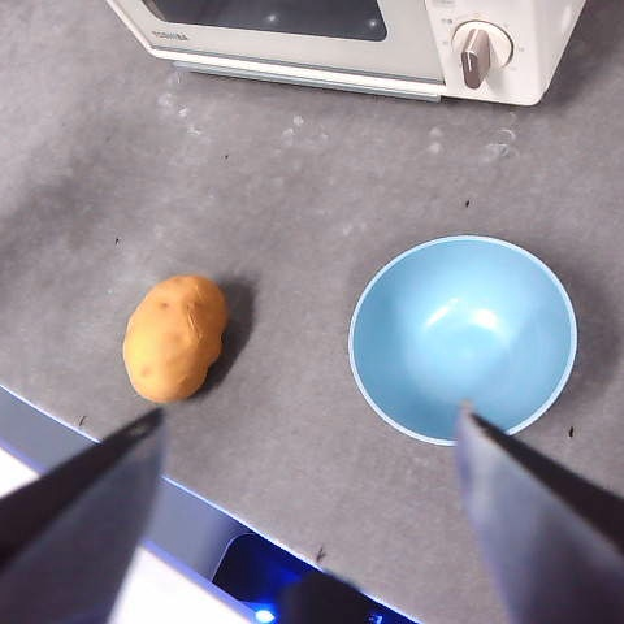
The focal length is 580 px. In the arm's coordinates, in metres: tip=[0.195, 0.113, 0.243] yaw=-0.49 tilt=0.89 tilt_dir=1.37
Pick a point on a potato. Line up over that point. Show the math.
Potato: at (176, 337)
Going straight down, the gripper lands at: (446, 533)
Gap right in the image ≈ -0.159 m
Gap up in the image ≈ 0.122 m
Image right, in the arm's axes = (cos(yaw), sin(yaw)) = (cos(-0.49), sin(-0.49)) = (0.882, -0.471)
Image up, in the arm's axes = (-sin(yaw), cos(yaw)) = (0.471, 0.882)
Move = gap right × image right + gap up × image up = -0.159 × (0.882, -0.471) + 0.122 × (0.471, 0.882) = (-0.083, 0.182) m
New position = tip + move = (0.195, 0.113) + (-0.083, 0.182) = (0.112, 0.295) m
Distance to move = √((-0.083)² + 0.182²) = 0.200 m
Lined up already (within 0.02 m)? 0.200 ≥ 0.02, so no
